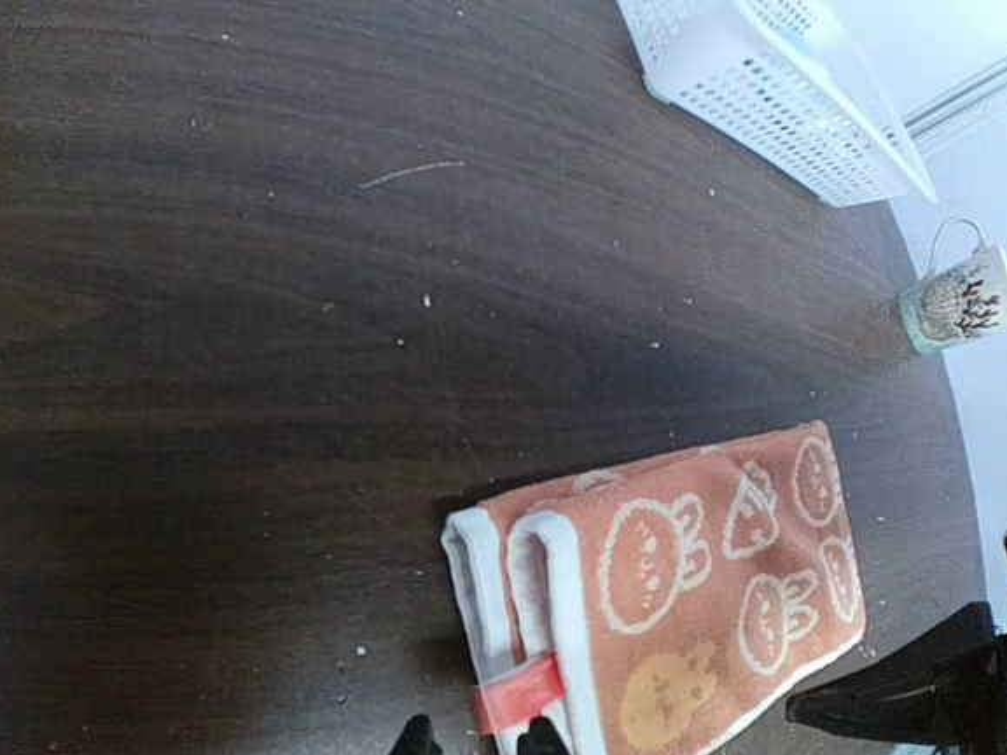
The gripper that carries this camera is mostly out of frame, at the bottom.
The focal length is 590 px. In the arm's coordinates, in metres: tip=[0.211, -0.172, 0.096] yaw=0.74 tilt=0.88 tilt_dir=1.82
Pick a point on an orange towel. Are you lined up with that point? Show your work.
Orange towel: at (687, 581)
Going straight down, the gripper lands at: (337, 688)
Gap right in the image ~ 0.131 m
Gap up in the image ~ 0.037 m
Image right, in the arm's axes = (cos(yaw), sin(yaw)) = (cos(0.74), sin(0.74)) = (0.738, 0.674)
Image up, in the arm's axes = (-sin(yaw), cos(yaw)) = (-0.674, 0.738)
Move = gap right * image right + gap up * image up = 0.131 * (0.738, 0.674) + 0.037 * (-0.674, 0.738) = (0.072, 0.116) m
Goal = tip + move = (0.211, -0.172) + (0.072, 0.116) = (0.283, -0.056) m
Length of the move = sqrt(0.072**2 + 0.116**2) = 0.137 m
Lined up (within 0.02 m)? 0.137 >= 0.02, so no
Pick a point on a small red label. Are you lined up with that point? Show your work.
Small red label: at (516, 698)
Going straight down, the gripper lands at: (337, 688)
Gap right in the image ~ 0.050 m
Gap up in the image ~ -0.002 m
Image right, in the arm's axes = (cos(yaw), sin(yaw)) = (cos(0.74), sin(0.74)) = (0.738, 0.674)
Image up, in the arm's axes = (-sin(yaw), cos(yaw)) = (-0.674, 0.738)
Move = gap right * image right + gap up * image up = 0.050 * (0.738, 0.674) + (-0.002) * (-0.674, 0.738) = (0.038, 0.032) m
Goal = tip + move = (0.211, -0.172) + (0.038, 0.032) = (0.249, -0.140) m
Length of the move = sqrt(0.038**2 + 0.032**2) = 0.050 m
Lined up (within 0.02 m)? 0.050 >= 0.02, so no
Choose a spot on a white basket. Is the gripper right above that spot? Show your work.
White basket: at (771, 70)
Going straight down, the gripper lands at: (337, 688)
Gap right in the image ~ 0.208 m
Gap up in the image ~ 0.334 m
Image right, in the arm's axes = (cos(yaw), sin(yaw)) = (cos(0.74), sin(0.74)) = (0.738, 0.674)
Image up, in the arm's axes = (-sin(yaw), cos(yaw)) = (-0.674, 0.738)
Move = gap right * image right + gap up * image up = 0.208 * (0.738, 0.674) + 0.334 * (-0.674, 0.738) = (-0.072, 0.387) m
Goal = tip + move = (0.211, -0.172) + (-0.072, 0.387) = (0.139, 0.215) m
Length of the move = sqrt((-0.072)**2 + 0.387**2) = 0.394 m
Lined up (within 0.02 m)? 0.394 >= 0.02, so no
